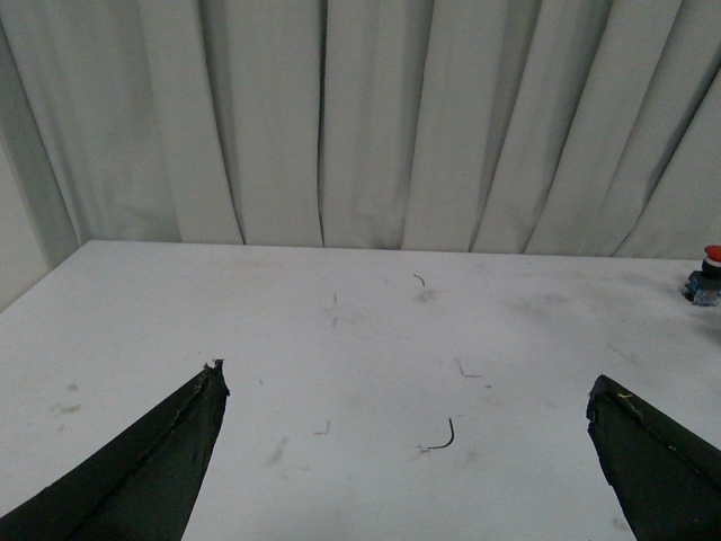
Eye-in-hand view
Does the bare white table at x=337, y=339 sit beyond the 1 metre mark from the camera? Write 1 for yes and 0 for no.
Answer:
0
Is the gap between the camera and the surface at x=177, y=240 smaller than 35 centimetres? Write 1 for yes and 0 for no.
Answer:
0
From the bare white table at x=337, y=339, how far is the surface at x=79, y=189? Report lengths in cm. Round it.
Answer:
44 centimetres
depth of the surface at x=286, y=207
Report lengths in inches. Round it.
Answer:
26 inches
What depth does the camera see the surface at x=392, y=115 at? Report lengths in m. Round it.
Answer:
0.57 metres
